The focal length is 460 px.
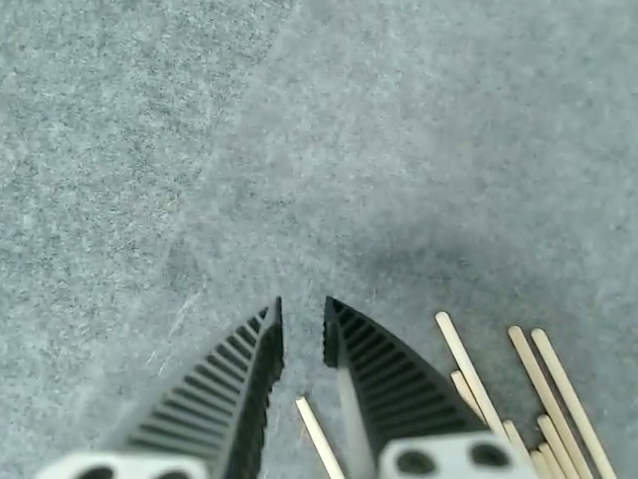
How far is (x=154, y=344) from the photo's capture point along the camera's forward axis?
0.687 ft

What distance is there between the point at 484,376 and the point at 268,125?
0.511 ft

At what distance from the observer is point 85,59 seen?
0.717ft

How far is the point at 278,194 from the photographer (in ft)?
0.711

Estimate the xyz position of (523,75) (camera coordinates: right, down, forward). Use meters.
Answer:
(0.100, -0.081, 0.226)

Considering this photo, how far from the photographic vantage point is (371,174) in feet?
0.719

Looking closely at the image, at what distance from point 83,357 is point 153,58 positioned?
0.143 m

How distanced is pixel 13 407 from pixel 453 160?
232 millimetres

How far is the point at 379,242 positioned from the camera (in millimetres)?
217

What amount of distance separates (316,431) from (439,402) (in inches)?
5.24

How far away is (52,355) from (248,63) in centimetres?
16.3

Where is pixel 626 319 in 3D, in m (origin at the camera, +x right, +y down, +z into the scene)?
(0.146, 0.038, 0.218)

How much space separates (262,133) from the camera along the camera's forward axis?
0.219 metres

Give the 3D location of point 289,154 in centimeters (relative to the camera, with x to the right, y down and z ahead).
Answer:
(-1.4, -4.1, 21.8)

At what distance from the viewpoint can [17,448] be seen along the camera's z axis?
20.4 cm

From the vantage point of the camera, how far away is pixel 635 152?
22.5cm

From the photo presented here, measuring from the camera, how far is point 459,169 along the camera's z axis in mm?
221

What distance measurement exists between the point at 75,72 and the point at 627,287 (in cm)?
28.2
